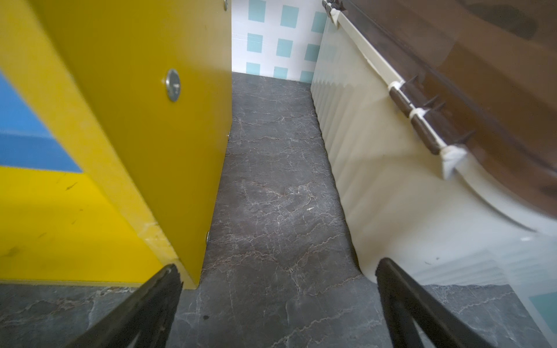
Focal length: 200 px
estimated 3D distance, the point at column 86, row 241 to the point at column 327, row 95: 28.5 cm
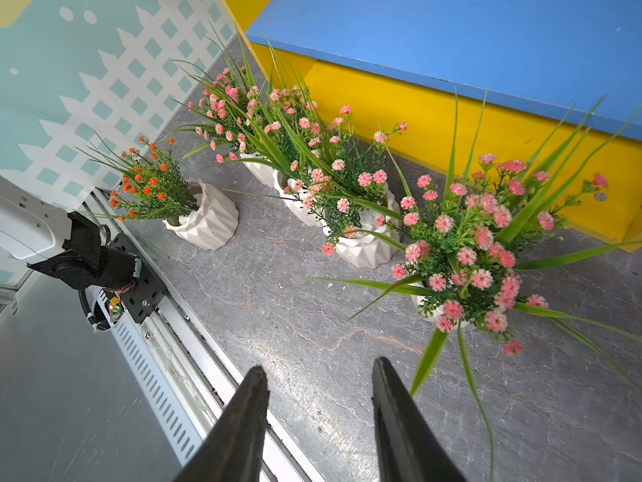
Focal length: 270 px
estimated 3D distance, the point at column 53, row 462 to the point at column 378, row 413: 62.5 cm
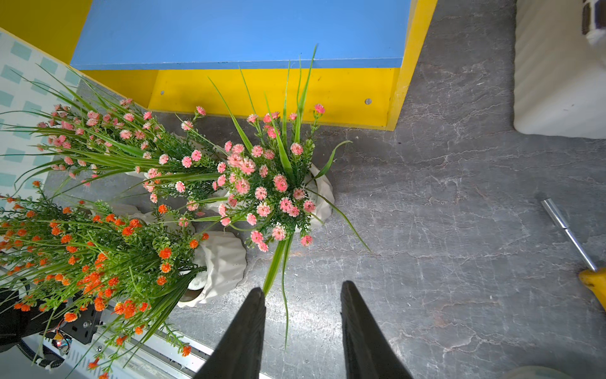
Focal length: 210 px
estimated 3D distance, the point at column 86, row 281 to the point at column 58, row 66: 74.0 cm
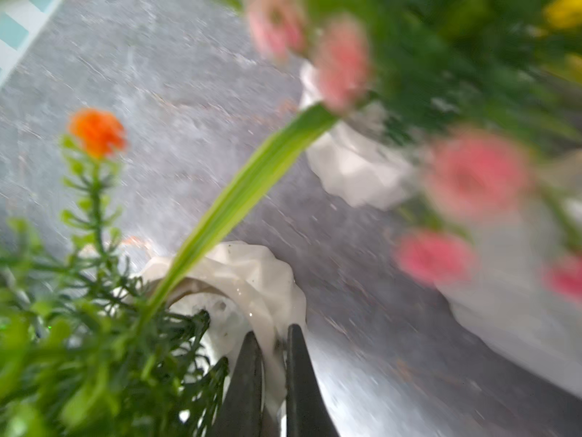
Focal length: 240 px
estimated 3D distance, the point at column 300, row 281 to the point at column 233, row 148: 10.8 cm
